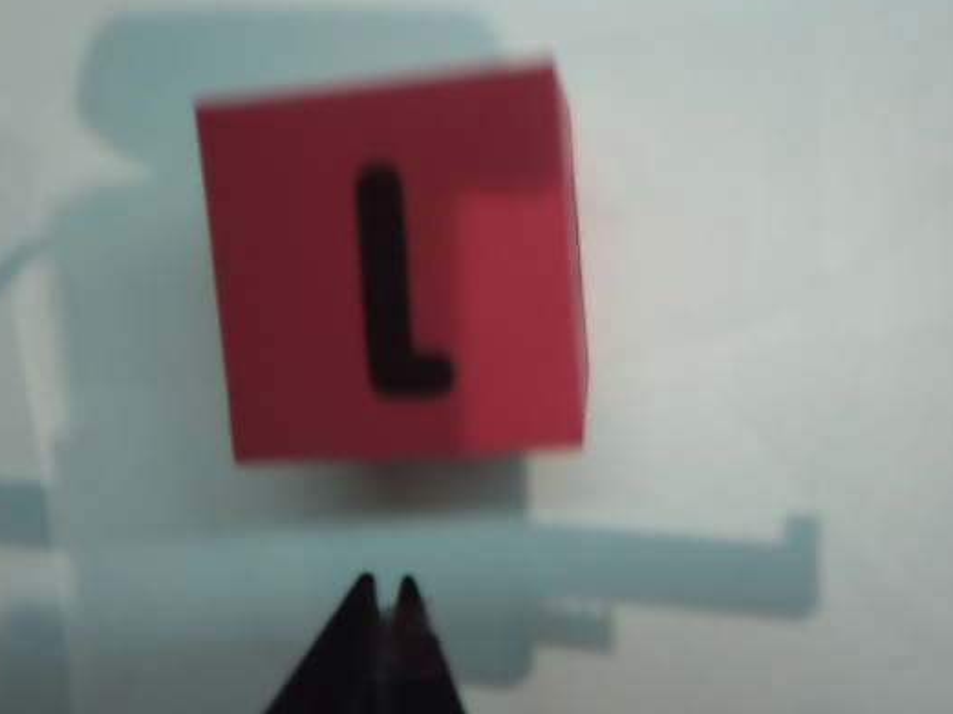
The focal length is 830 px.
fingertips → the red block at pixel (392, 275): 42 mm
